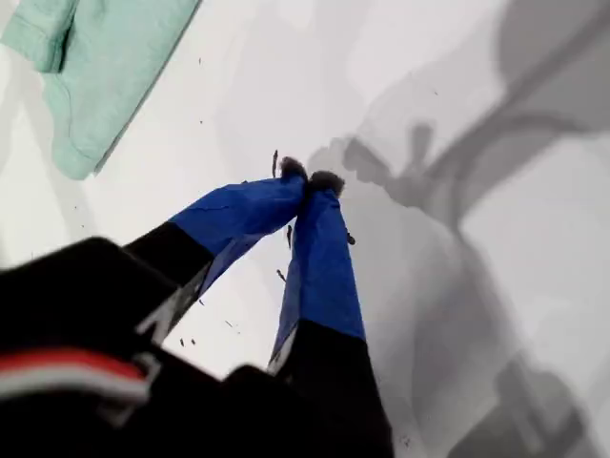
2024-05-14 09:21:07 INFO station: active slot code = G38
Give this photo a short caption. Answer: Robot gripper over a white surface
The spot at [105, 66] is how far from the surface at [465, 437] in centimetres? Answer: 25 cm
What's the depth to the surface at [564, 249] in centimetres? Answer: 15 cm
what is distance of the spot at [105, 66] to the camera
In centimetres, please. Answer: 26 cm
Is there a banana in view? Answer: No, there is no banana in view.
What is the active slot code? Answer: The active slot code is G38.
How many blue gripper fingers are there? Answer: There are two blue gripper fingers.
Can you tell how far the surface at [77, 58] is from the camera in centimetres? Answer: 27 cm
